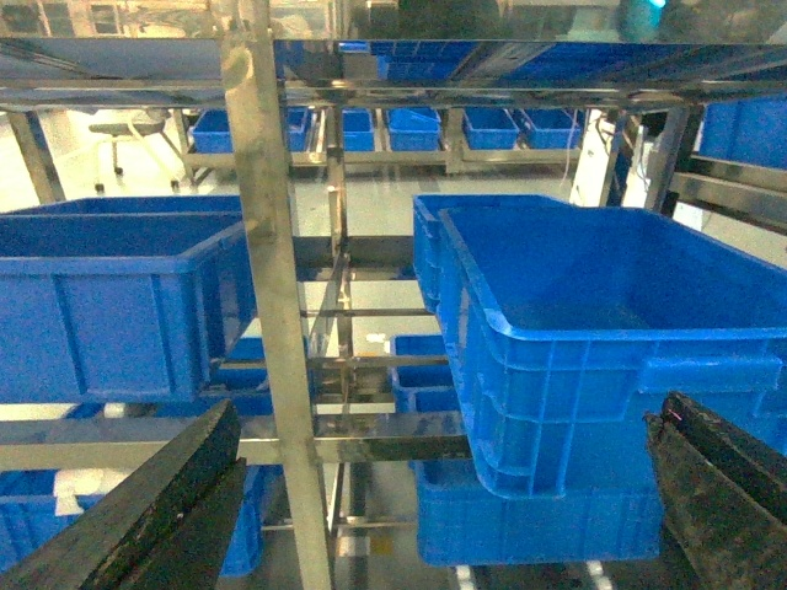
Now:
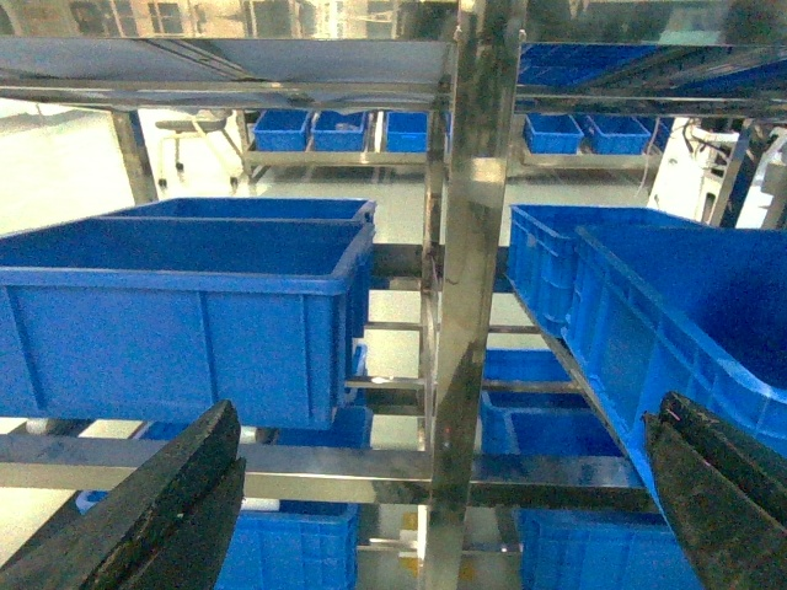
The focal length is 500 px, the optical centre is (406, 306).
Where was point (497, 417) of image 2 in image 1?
[404, 396]
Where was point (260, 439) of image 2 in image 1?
[129, 413]
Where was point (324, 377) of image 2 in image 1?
[183, 352]
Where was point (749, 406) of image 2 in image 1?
[498, 344]
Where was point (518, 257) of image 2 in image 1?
[416, 244]
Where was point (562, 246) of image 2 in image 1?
[435, 228]
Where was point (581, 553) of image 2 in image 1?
[463, 511]
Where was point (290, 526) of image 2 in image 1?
hidden
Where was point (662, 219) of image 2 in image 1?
[550, 204]
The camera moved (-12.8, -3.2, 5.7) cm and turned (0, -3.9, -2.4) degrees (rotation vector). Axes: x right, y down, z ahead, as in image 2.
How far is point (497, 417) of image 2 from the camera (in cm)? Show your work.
Match in image 1: (404, 396)
Lens distortion: small
With the camera's turn undone = (404, 396) rotated by (0, 3.9, 2.4) degrees = (434, 397)
Shift in x = 434 − 497 = -63 px
Pixels from centre = 434 − 406 = 28 px
Depth = (focal length × move right − pixels from centre × move ahead) / shift = (500 × (-12.8) − 28 × 5.7) / (-63) = (-6400 − 159.6) / (-63) = -6559.6 / (-63) = 104.1 cm
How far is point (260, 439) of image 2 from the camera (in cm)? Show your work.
Match in image 1: (129, 413)
Lens distortion: small
With the camera's turn undone = (129, 413) rotated by (0, 3.9, 2.4) degrees = (168, 399)
Shift in x = 168 − 260 = -92 px
Pixels from centre = 168 − 406 = -238 px
Depth = (focal length × move right − pixels from centre × move ahead) / shift = (500 × (-12.8) − (-238) × 5.7) / (-92) = (-6400 − (-1356.6)) / (-92) = -5043.4 / (-92) = 54.8 cm
